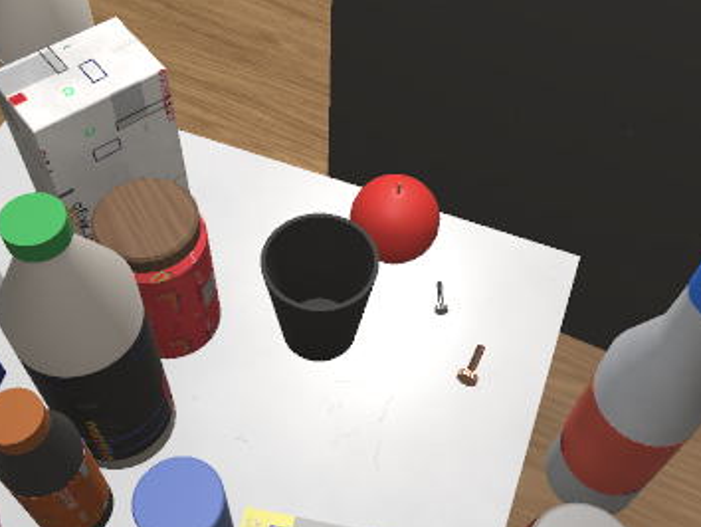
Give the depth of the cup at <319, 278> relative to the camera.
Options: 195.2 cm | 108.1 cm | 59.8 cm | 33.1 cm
59.8 cm
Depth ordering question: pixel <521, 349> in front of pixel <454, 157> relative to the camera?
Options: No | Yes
Yes
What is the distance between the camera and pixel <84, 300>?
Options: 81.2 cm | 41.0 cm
41.0 cm
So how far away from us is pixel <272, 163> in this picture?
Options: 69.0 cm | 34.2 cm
69.0 cm
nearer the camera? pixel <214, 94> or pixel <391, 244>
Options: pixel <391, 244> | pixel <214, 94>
pixel <391, 244>
